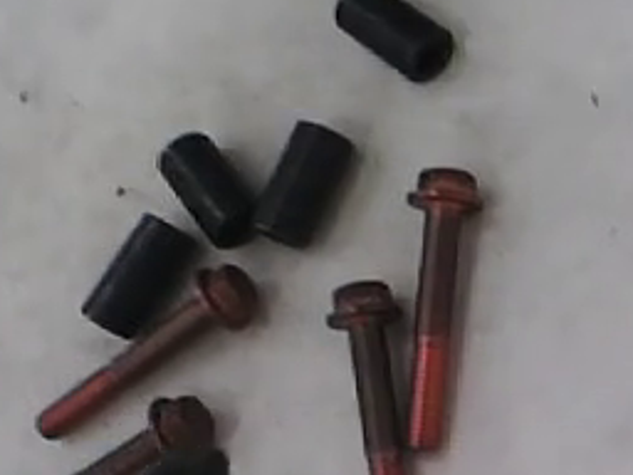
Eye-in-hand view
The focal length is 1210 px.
Say the depth of point (295, 189). ~342 mm
Give me the range from the camera to point (584, 13). ~330 mm
Quick check: how far is point (527, 359) from point (480, 241)? ~36 mm
Could you estimate how far point (480, 241) is from the camera? ~325 mm
Work out how far point (33, 107) is from the camera's viewpoint. ~408 mm
Is the gap between the camera and point (300, 382) smaller than 500 mm? True or false? True
Report the depth value at point (527, 359). ~309 mm
Is point (508, 147) at less than 400 mm from the camera? True or false? True
